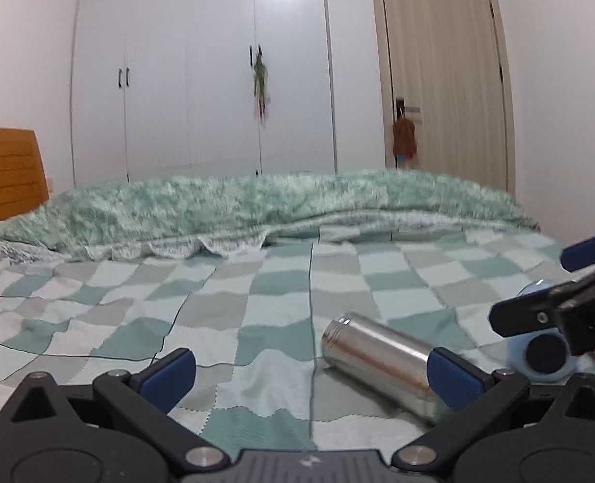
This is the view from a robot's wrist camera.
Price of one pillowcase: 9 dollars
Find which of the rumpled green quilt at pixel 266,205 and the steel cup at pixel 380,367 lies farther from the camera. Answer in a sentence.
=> Comparing how far the rumpled green quilt at pixel 266,205 and the steel cup at pixel 380,367 are from the camera, the farther is the rumpled green quilt.
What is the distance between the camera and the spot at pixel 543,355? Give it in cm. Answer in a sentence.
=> The camera is separated from the spot at pixel 543,355 by 26.8 cm.
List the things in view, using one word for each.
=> Bed, sheet, quilt, cylinder, wardrobe, door, headboard, gripper
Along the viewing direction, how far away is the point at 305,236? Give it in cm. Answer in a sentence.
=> In camera coordinates, the point at 305,236 has a depth of 88.5 cm.
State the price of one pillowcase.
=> One pillowcase costs 9 dollars.
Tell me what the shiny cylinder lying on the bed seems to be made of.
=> Silvery metal
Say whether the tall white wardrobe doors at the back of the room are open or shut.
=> The wardrobe doors are shut.
